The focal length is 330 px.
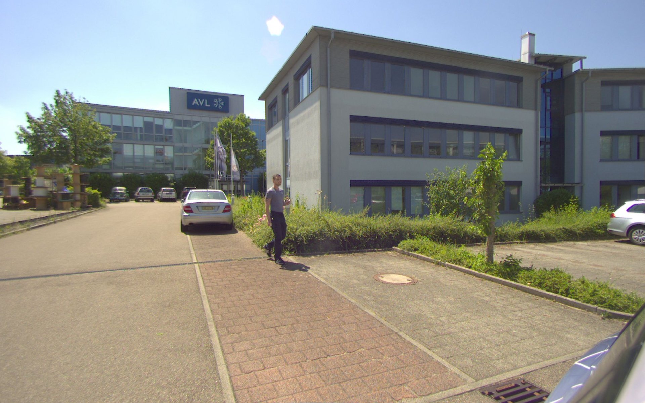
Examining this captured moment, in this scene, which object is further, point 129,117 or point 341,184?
point 129,117

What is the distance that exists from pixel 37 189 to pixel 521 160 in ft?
100.0

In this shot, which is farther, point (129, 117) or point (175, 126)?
point (175, 126)

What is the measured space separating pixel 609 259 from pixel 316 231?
23.0 feet

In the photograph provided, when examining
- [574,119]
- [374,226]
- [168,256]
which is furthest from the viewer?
[574,119]

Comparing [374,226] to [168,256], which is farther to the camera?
[374,226]

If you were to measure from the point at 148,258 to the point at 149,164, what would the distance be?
41907 mm

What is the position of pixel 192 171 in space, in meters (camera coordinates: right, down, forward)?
(-16.15, -3.29, 42.73)

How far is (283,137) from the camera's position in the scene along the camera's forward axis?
23.5 m

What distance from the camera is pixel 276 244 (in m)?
6.78

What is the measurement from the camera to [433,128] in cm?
1903

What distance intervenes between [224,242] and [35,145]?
31.3 metres

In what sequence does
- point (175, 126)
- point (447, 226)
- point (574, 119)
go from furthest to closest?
point (175, 126) → point (574, 119) → point (447, 226)

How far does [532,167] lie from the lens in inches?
841

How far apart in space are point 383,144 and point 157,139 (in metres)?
37.3

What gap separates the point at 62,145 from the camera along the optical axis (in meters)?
30.7

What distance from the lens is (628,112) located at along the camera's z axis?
2182 cm

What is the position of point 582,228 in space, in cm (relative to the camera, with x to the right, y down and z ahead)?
(923, 105, 1164)

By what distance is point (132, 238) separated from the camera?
9.80 meters

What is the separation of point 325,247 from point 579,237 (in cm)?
944

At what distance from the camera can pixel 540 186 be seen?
21.4 m

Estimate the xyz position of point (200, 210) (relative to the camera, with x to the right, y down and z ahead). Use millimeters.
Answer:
(-3867, 407, 10989)

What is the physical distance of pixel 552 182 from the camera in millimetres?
21314
